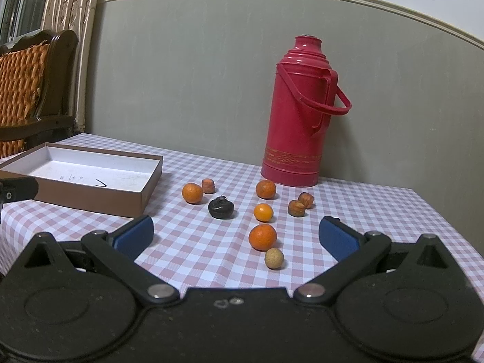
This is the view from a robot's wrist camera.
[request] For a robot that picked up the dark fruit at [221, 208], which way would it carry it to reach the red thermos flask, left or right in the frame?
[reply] Right
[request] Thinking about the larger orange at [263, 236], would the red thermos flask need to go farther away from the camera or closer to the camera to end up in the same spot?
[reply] Closer
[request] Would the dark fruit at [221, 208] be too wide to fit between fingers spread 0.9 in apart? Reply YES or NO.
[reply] YES
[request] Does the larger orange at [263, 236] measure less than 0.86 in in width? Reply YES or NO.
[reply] NO
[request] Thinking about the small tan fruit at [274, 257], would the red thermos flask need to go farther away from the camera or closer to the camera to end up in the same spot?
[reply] Closer
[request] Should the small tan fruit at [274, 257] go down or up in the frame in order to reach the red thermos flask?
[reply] Up
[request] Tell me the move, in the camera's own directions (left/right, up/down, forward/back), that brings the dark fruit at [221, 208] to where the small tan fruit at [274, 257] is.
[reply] Right by 2.8 in, down by 1.6 in, back by 4.7 in
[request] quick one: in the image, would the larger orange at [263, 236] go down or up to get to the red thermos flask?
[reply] Up
